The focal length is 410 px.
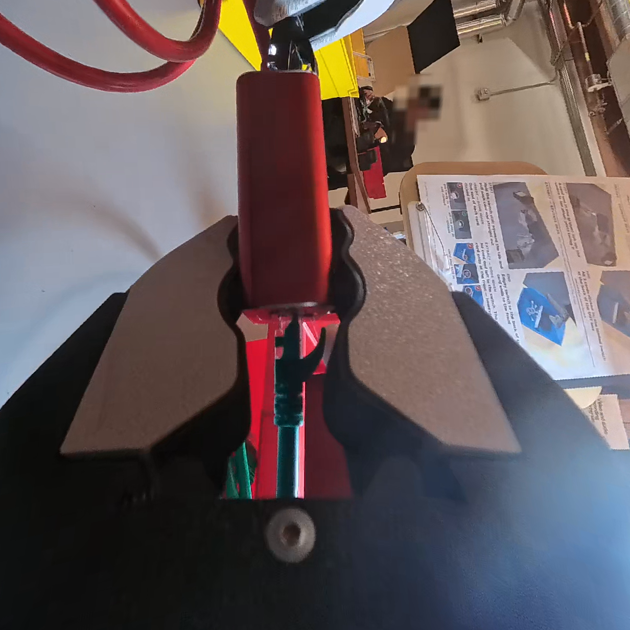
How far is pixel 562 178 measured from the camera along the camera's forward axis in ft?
1.969

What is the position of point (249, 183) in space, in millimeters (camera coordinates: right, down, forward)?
(-17, -34, 97)

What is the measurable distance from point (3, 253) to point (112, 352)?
82 millimetres

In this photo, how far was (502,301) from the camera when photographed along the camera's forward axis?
1.833 ft

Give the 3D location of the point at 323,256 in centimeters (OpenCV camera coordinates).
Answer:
(0.2, -1.6, 9.8)

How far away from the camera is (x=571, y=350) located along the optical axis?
56.9 cm

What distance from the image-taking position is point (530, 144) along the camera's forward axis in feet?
14.663

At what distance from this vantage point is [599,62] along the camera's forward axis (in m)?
3.510

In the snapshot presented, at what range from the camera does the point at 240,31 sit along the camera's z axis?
12.63 inches

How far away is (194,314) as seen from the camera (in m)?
0.087

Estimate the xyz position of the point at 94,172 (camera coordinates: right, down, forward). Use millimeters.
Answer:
(-97, -64, 166)

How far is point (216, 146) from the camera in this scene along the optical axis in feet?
0.967

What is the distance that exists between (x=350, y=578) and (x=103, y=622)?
0.026 m

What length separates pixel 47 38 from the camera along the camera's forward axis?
14.1cm
